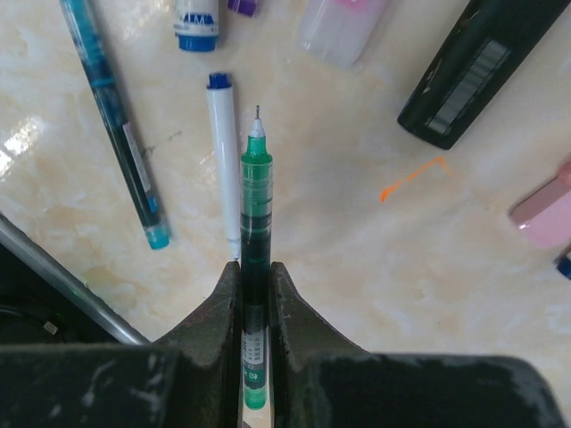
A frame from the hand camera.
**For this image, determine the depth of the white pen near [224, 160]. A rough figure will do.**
Approximately 16 cm

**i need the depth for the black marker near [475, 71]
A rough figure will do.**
Approximately 13 cm

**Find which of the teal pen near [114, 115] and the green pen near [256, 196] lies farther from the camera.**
The teal pen

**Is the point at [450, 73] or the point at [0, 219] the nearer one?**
The point at [450, 73]

